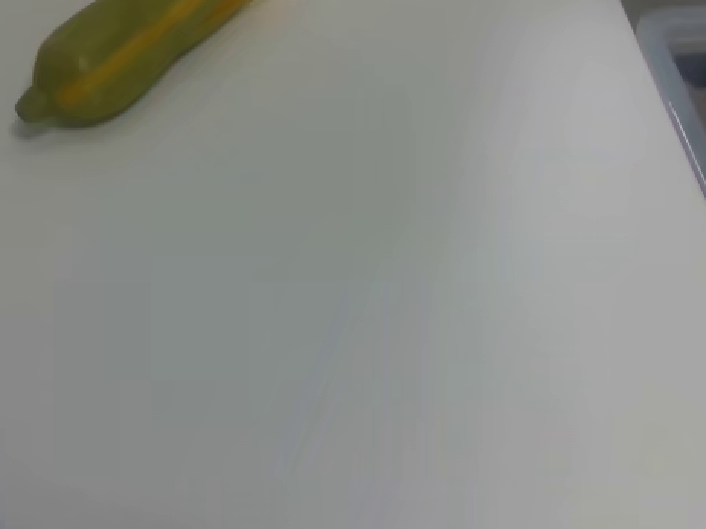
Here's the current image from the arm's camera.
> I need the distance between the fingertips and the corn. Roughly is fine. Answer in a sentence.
From the fingertips, the distance to the corn comes to 421 mm.
